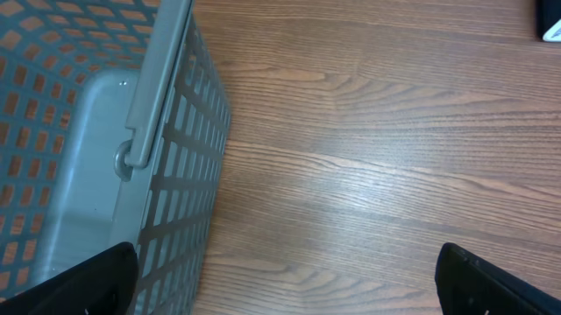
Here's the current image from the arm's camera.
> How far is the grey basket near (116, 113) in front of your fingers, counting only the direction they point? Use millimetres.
357
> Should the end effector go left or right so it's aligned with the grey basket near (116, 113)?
left
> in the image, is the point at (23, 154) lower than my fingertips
no
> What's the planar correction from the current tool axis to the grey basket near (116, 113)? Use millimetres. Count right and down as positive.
[-260, 59]
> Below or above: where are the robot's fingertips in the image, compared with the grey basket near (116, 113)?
below
